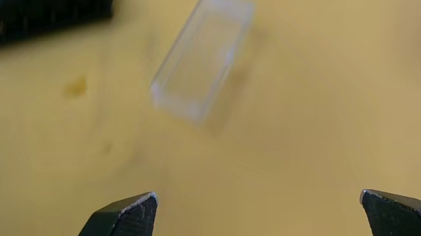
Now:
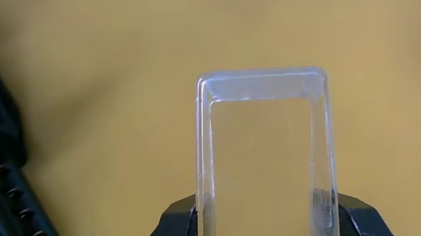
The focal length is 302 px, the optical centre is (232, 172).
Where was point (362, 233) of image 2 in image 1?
on the gripper
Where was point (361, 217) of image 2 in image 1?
on the gripper
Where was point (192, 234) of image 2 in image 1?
on the gripper
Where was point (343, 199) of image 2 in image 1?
on the gripper
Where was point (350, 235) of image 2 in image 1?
on the gripper
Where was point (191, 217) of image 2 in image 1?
on the gripper
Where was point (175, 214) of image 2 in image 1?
on the gripper
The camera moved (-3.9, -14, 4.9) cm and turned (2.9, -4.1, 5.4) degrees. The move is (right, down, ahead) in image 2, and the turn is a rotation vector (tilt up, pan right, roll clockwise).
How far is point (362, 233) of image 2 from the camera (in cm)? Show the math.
Same point in image 1: it moves with the camera, so can't triangulate
Estimated depth ≈ 6.8 cm
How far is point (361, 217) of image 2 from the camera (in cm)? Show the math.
Same point in image 1: it moves with the camera, so can't triangulate
Estimated depth ≈ 7.3 cm
